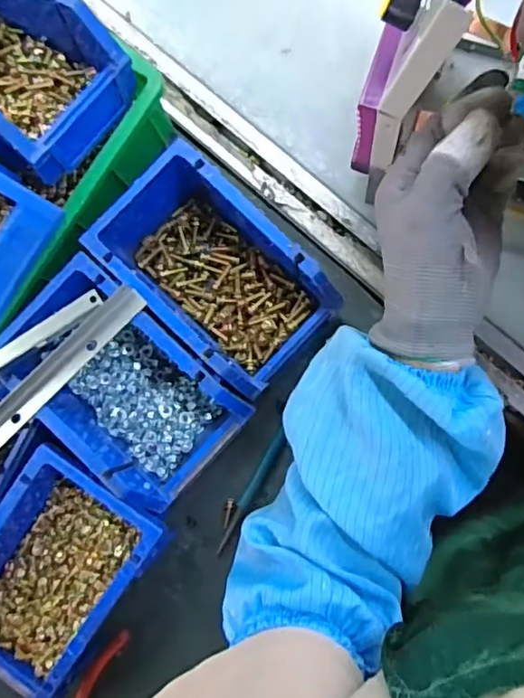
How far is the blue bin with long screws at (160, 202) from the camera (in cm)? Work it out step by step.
Endpoints: (130, 186), (301, 348)
Real size ≈ 17.0 cm
Size in pixels = √((301 − 130)² + (348 − 186)²) = 236 px
Focal length ≈ 550 px
Distance from the camera = focal length × real size / size in pixels = 550 × 17.0 / 236 = 39.6 cm
